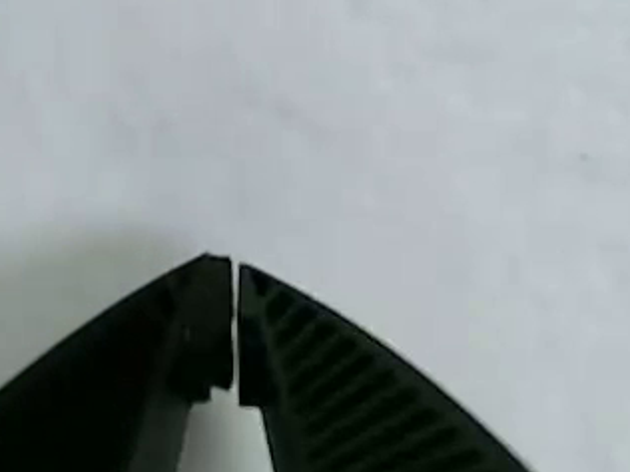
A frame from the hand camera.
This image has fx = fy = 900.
[request] What distance is point column 136, row 241 from the camera at? Round it.
[reply] 14 cm
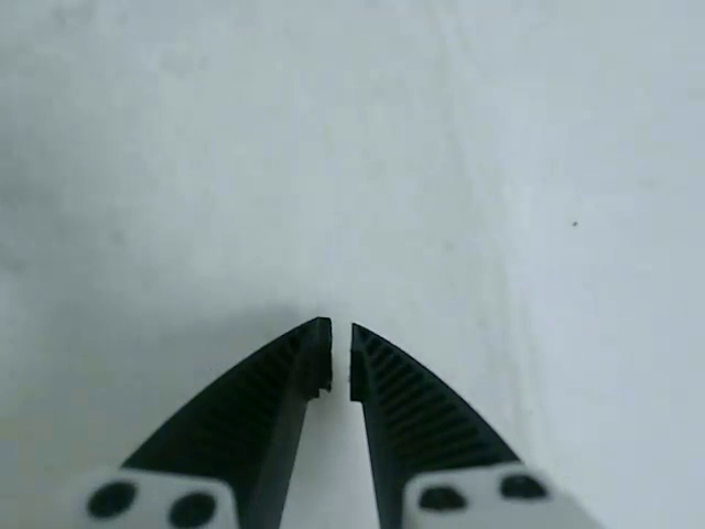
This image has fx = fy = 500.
[request] What distance is point column 521, row 87 from the camera at? Round it.
[reply] 15 cm
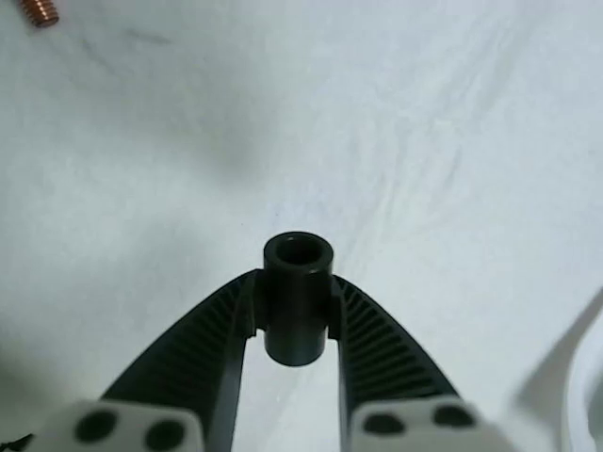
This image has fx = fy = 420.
[request] What distance is point column 420, row 330 from the camera at? Round it.
[reply] 20 cm
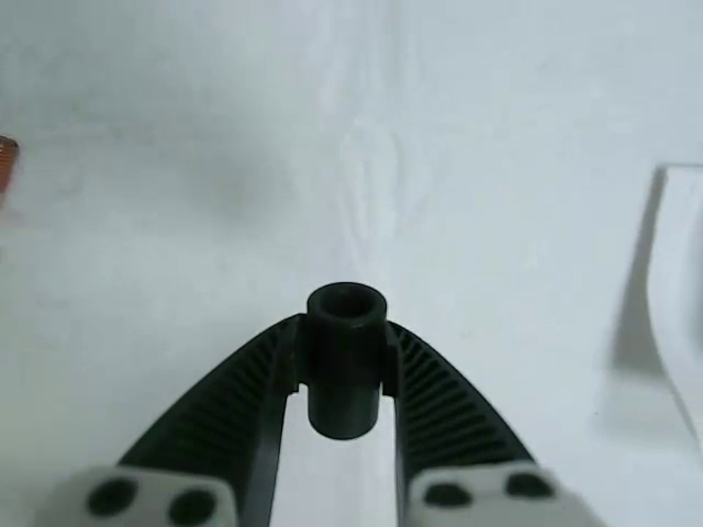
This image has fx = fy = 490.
[request] What distance is point column 414, row 307 from the camera at? Round it.
[reply] 20 cm
